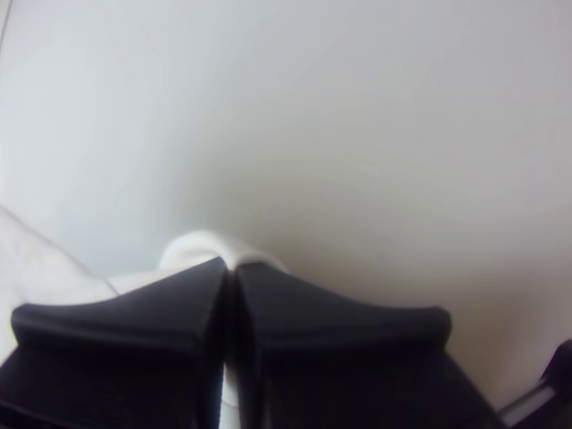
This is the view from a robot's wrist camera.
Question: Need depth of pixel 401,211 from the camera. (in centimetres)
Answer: The depth is 46.8 centimetres.

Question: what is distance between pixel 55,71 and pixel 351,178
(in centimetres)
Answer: Around 74.7 centimetres, point to point.

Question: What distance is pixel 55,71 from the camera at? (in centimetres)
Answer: Looks like 57.6 centimetres.

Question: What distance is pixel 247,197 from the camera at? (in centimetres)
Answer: Close to 51.2 centimetres.

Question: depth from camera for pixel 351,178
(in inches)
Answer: Looks like 18.6 inches.

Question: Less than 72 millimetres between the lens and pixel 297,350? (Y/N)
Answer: Y

